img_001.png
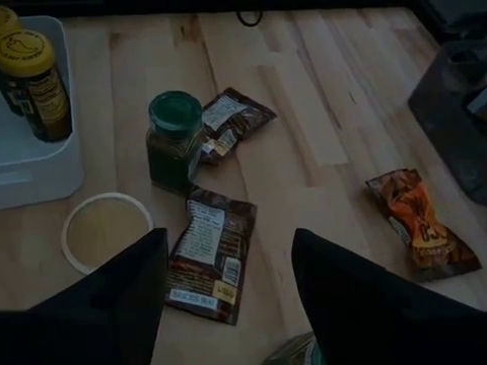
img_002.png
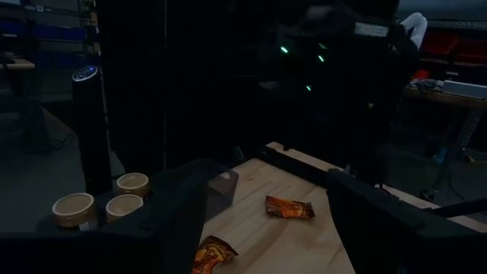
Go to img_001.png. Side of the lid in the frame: left.
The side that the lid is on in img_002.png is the left.
